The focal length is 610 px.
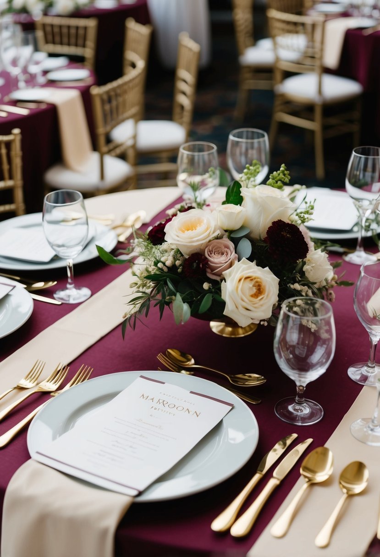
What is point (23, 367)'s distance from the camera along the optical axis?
1107mm

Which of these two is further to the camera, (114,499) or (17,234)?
(17,234)

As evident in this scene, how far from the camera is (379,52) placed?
3.97 meters

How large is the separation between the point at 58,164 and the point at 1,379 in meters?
2.30

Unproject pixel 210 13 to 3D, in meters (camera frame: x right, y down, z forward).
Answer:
(0.30, -3.92, 9.08)

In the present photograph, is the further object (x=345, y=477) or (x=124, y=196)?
(x=124, y=196)

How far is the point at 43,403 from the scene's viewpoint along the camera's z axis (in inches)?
39.7

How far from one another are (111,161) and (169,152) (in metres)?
0.46

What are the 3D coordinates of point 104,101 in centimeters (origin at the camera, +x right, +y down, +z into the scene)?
(-40, -82, 287)

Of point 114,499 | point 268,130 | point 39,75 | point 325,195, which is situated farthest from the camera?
point 268,130

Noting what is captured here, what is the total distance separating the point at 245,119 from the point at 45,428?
5121mm

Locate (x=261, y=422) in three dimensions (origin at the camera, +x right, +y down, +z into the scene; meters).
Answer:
(0.11, 0.22, 0.95)

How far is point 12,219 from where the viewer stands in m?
1.67

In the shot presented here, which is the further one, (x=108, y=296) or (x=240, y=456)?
(x=108, y=296)

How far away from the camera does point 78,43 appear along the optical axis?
194 inches

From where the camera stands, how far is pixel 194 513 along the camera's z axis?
0.78 m

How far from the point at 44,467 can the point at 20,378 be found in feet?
0.91

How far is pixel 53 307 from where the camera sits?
1.30 metres

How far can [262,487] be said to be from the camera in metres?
0.82

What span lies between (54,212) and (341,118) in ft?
13.2

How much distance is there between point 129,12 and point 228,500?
17.2 ft

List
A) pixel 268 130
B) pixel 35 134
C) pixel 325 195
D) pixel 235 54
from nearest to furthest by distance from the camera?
1. pixel 325 195
2. pixel 35 134
3. pixel 268 130
4. pixel 235 54

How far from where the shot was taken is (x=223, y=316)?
1.07 meters
